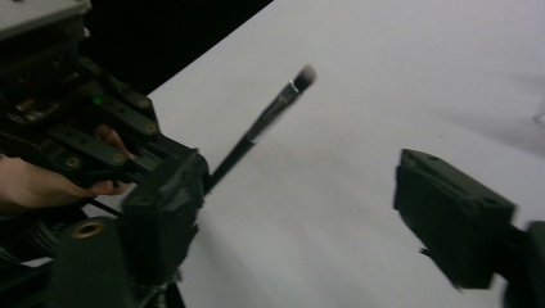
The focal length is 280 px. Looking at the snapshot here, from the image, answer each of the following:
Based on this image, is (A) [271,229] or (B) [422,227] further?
(A) [271,229]

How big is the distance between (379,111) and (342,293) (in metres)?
0.167

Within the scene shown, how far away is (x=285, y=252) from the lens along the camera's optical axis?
22.1 centimetres

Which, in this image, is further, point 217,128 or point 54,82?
point 217,128

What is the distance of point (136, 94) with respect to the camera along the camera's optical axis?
0.182 metres

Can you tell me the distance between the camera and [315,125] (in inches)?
11.44

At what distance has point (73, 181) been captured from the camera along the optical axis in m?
0.151

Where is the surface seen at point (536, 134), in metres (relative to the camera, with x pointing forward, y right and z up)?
(0.201, 0.191, 0.014)

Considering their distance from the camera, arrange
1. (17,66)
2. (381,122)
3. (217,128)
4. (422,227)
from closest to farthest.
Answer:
(422,227) < (17,66) < (381,122) < (217,128)

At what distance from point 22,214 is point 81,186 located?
0.154 metres

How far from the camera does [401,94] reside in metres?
0.270

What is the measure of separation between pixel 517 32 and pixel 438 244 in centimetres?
29.6

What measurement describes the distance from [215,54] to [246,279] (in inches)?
14.75

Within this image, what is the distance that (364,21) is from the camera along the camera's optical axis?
36.6cm

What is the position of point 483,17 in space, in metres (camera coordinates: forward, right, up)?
(0.288, 0.220, 0.142)

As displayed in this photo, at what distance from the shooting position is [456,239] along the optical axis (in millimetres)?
67

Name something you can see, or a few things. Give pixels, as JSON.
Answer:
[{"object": "brush", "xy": [270, 112]}]

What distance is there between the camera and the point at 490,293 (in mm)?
159
